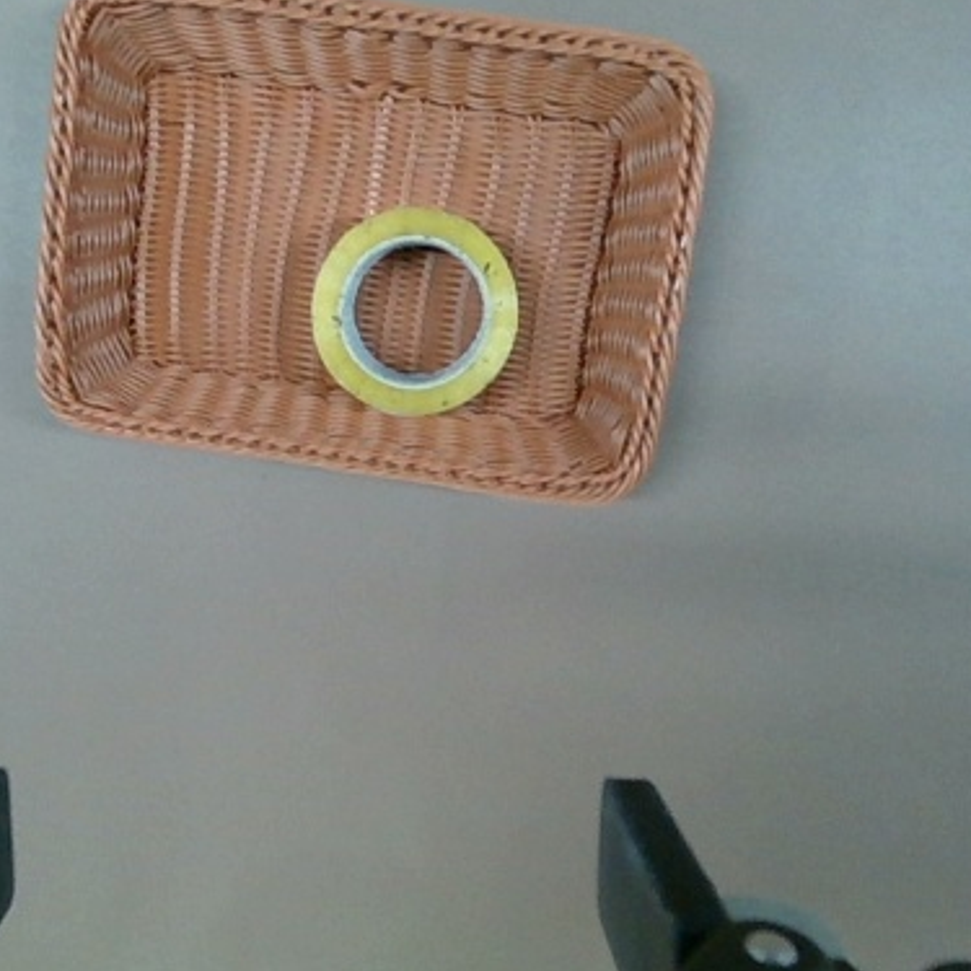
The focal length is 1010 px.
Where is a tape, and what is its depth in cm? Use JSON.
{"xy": [418, 400], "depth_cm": 58.4}
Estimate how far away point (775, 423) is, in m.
0.600
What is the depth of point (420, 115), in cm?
58.0
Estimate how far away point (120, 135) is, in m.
0.572
